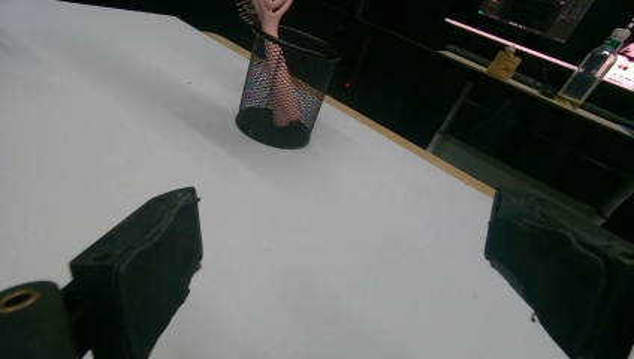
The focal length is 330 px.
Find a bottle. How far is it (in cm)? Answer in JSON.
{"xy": [600, 60], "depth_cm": 103.6}
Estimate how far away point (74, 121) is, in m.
0.249
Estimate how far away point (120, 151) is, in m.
0.239
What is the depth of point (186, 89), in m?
0.370
